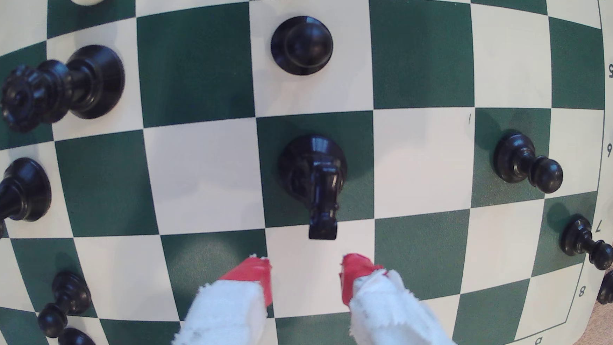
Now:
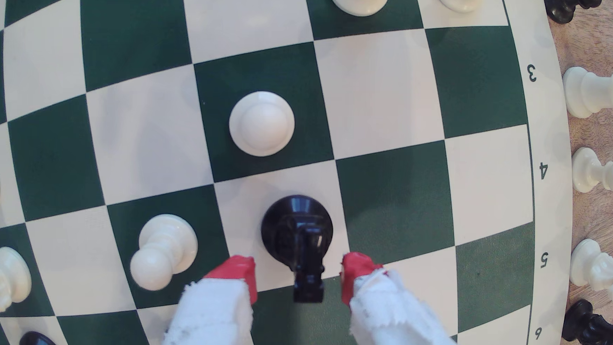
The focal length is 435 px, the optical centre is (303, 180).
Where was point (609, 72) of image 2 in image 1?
out of view
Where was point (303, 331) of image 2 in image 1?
[421, 52]
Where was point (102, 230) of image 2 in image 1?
out of view
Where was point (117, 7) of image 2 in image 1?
out of view
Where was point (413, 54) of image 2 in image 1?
out of view
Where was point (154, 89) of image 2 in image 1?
out of view
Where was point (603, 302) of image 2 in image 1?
out of view
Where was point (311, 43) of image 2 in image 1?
out of view
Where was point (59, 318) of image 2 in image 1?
[138, 22]
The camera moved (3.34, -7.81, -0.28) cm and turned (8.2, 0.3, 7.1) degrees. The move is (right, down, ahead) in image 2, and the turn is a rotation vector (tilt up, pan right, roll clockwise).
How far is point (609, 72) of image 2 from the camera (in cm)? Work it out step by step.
Match in image 1: out of view, so can't triangulate
Depth ≈ 14.1 cm
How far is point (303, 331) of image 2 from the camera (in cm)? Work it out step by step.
Match in image 1: (421, 52)
Lens distortion: too large to triangulate
Depth ≈ 13.9 cm
